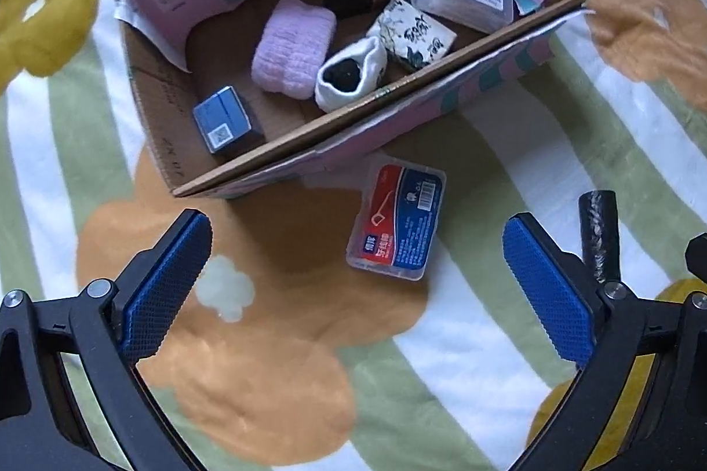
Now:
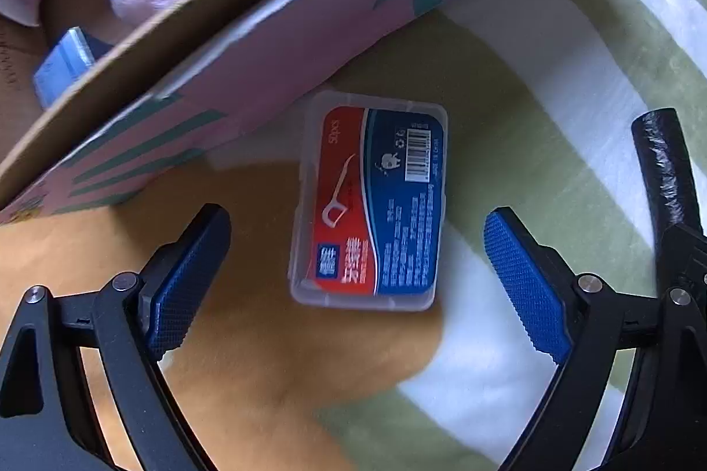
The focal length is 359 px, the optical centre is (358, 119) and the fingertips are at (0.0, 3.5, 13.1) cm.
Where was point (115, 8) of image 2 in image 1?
[253, 76]
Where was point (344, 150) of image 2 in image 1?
[387, 187]
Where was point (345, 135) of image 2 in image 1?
[389, 179]
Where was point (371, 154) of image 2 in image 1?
[401, 192]
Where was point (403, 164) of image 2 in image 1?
[417, 199]
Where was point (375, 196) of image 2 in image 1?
[400, 213]
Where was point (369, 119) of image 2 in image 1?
[403, 173]
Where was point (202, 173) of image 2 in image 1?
[297, 188]
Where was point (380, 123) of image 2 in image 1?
[409, 176]
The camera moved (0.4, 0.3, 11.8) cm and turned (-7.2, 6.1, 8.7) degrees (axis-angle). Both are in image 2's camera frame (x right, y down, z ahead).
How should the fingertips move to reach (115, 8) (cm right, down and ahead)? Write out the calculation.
In image 1: (253, 76)
Lens distortion: too large to triangulate
Depth ≈ 14.2 cm
Right of the camera ≈ -12.1 cm
Down from the camera ≈ -5.5 cm
Offset = (right, down, depth) - fingertips = (-12.1, -5.5, 14.2) - (0.0, 3.5, 13.1) = (-12.1, -9.0, 1.1) cm
Is that point where the fingertips would close? no
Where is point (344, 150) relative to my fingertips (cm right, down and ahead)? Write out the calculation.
In image 1: (387, 187)
Lens distortion: too large to triangulate
Depth ≈ 13.7 cm
Right of the camera = (x - centre x) · depth / focal length = (344 - 358) · 13.7 / 359 = -0.5 cm
Down from the camera = (y - centre y) · depth / focal length = (150 - 119) · 13.7 / 359 = 1.2 cm
Offset = (right, down, depth) - fingertips = (-0.5, 1.2, 13.7) - (0.0, 3.5, 13.1) = (-0.5, -2.3, 0.6) cm
Is that point where the fingertips would close? no
